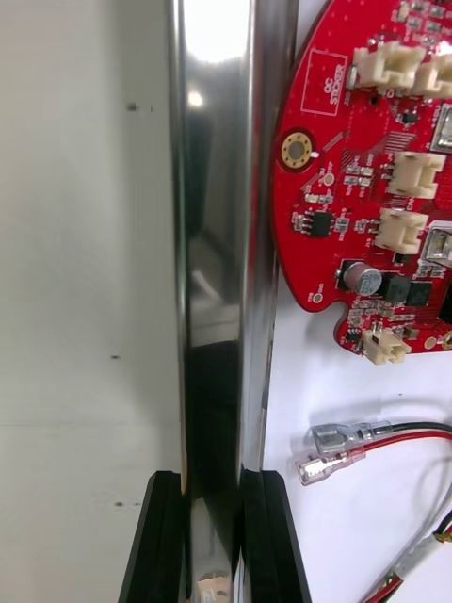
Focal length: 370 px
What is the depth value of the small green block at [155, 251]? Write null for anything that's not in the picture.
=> null
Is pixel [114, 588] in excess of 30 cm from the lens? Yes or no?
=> No.
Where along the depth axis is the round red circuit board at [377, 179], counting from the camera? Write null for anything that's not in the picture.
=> 10.4 cm.
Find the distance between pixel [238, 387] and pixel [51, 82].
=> 8.7 cm.
